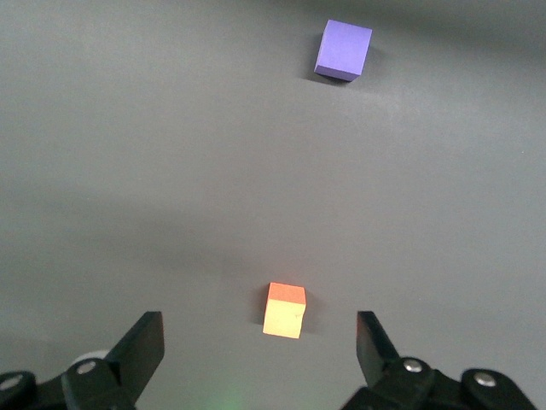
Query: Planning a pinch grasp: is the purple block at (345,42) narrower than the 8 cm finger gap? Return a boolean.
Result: true
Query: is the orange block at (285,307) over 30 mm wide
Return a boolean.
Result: true
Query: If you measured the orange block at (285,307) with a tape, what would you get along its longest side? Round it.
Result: around 8 cm
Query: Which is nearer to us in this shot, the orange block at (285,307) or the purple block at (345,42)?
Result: Pretty sure it's the purple block.
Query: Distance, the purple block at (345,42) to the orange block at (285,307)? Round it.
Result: Best guess: 40 cm.
